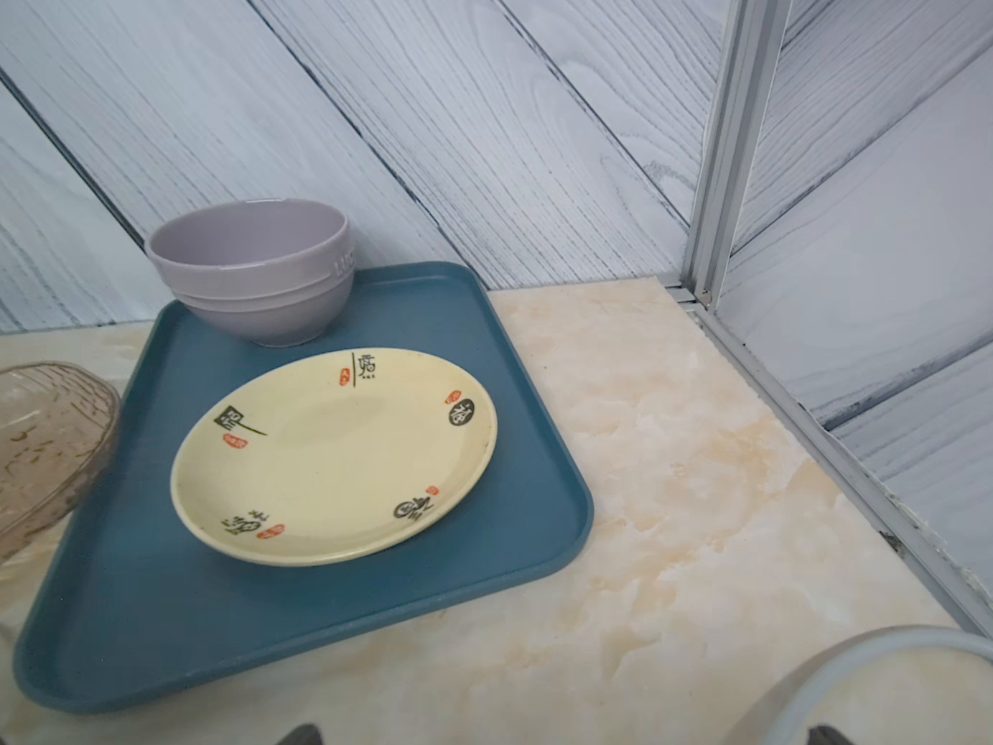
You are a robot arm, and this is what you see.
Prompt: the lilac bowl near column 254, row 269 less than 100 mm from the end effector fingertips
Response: no

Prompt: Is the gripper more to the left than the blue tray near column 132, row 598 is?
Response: no

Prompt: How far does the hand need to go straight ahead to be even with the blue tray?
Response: 85 mm

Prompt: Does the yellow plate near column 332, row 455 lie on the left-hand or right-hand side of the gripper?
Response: left

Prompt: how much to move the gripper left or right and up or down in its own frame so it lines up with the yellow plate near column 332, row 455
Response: left 121 mm, down 25 mm

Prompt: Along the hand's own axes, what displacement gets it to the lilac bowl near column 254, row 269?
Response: left 177 mm, up 50 mm, forward 218 mm

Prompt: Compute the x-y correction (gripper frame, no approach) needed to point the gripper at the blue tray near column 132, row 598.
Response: left 177 mm, down 50 mm

